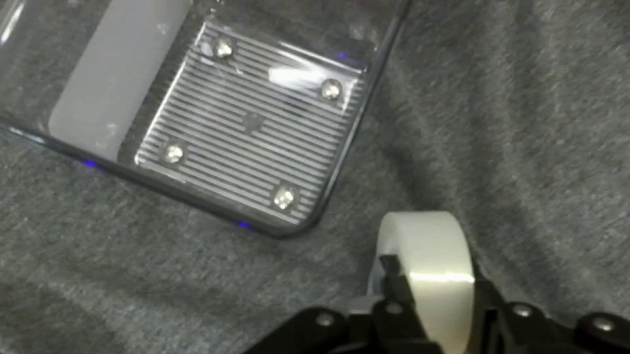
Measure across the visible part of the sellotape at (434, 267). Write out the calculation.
Actual span ~ 5.0 cm
Edges: (398, 212), (472, 324)
Apparent span = sqrt((472 - 398)**2 + (324 - 212)**2) = 134 px
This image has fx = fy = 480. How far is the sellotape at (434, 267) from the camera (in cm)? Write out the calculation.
Depth = focal length * actual span / apparent span = 480 * 5.0 / 134 = 17.9 cm
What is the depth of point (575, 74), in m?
0.21
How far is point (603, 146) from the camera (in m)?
0.20
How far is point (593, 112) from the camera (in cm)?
20.6
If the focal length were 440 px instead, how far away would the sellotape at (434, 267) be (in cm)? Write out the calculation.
Depth = focal length * actual span / apparent span = 440 * 5.0 / 134 = 16.4 cm
